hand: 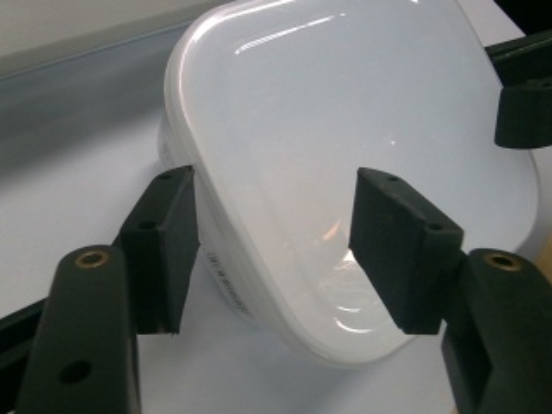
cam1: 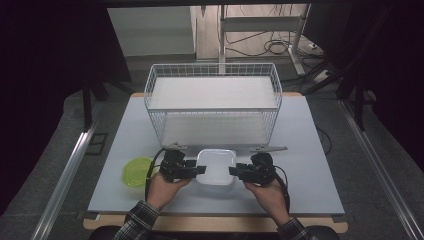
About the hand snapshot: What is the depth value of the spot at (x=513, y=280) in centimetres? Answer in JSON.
{"answer_cm": 6.8}
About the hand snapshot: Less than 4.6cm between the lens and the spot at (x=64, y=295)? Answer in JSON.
{"answer": false}
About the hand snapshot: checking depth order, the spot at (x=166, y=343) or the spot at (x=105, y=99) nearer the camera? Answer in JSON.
{"answer": "spot at (x=166, y=343)"}
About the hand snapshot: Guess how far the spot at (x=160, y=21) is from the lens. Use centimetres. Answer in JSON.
{"answer_cm": 18.8}
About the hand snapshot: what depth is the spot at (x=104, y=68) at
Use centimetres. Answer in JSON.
{"answer_cm": 17.7}
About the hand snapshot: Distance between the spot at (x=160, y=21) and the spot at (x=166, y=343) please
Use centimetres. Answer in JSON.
{"answer_cm": 15.6}
